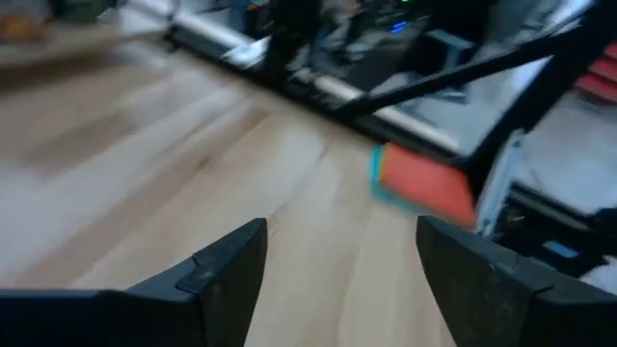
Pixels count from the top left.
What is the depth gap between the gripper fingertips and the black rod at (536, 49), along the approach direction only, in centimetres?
31 centimetres
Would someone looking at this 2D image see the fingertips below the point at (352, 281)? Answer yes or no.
no
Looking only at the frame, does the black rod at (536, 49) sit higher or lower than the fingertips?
higher
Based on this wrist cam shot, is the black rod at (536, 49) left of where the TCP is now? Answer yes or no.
no
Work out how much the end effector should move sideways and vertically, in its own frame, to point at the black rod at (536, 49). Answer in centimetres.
27 centimetres to the right, 7 centimetres up
